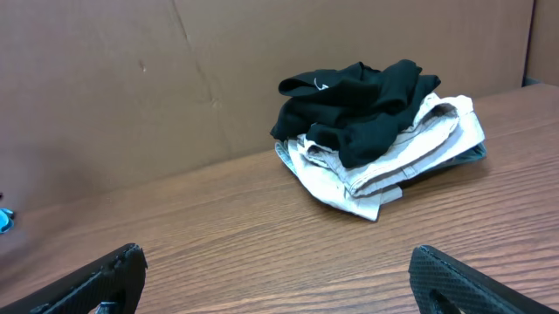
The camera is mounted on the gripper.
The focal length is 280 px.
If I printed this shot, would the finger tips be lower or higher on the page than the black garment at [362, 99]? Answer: In the shot, the finger tips appear lower than the black garment at [362, 99].
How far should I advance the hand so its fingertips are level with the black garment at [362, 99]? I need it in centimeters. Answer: Around 31.2 centimeters to go.
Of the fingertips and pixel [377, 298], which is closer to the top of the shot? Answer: The fingertips are nearer the top of the shot than pixel [377, 298].
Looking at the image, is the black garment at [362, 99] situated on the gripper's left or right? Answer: The black garment at [362, 99]? right.
